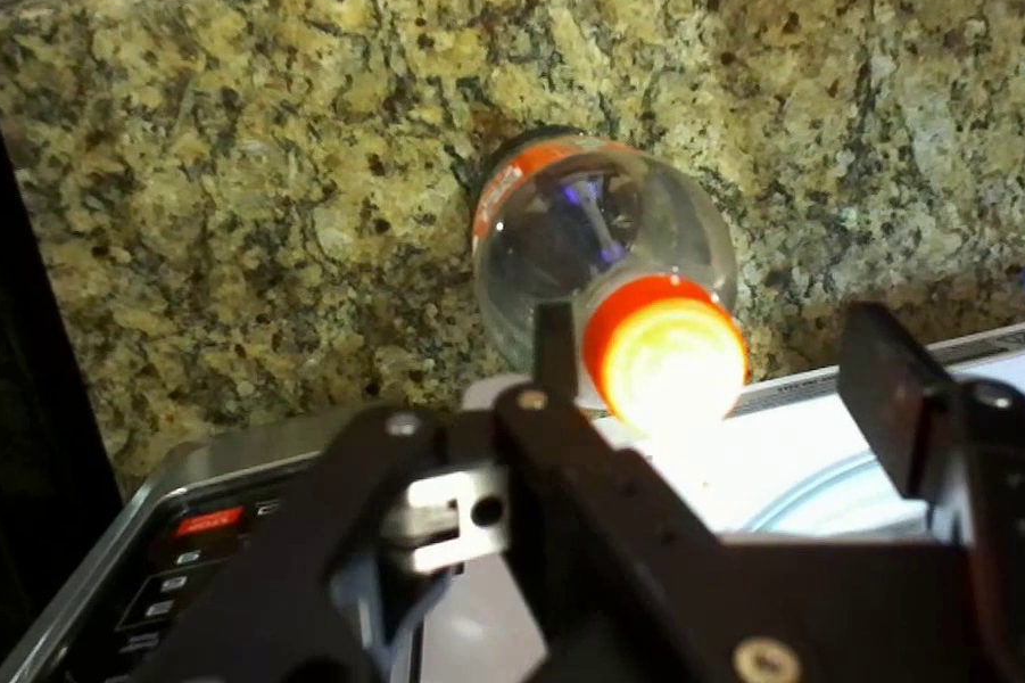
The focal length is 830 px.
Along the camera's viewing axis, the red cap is 15.7 centimeters out.
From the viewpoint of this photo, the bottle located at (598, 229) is 20.7 centimeters away.
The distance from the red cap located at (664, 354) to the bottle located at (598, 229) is 5.8 centimeters.
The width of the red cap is 2.9 centimeters.
